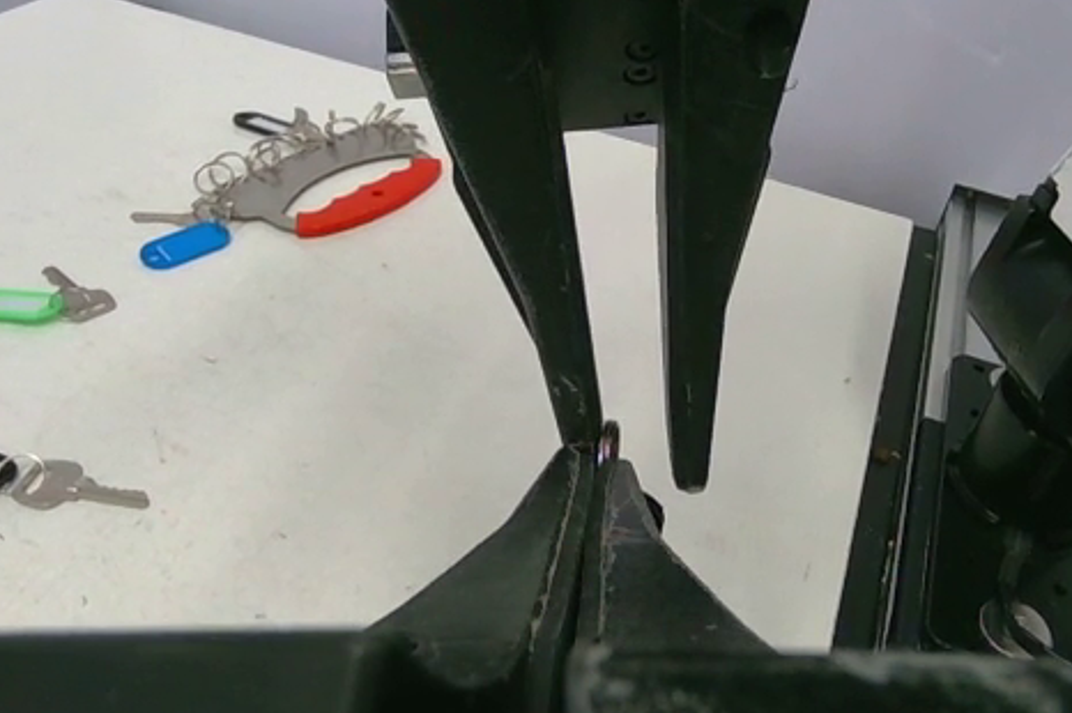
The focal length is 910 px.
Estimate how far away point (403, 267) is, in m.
0.509
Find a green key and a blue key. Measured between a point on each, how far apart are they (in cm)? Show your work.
Green key: pixel (10, 302), depth ≈ 44.1 cm
Blue key: pixel (182, 238), depth ≈ 49.7 cm
Difference across the image ≈ 7.1 cm
Depth difference = 49.7 − 44.1 = 5.6 cm
Distance = √(difference across the image² + depth difference²) = √(7.1² + 5.6²) = 9.0 cm
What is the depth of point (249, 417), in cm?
41.0
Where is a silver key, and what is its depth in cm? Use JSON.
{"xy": [51, 486], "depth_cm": 36.7}
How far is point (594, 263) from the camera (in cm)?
53.6
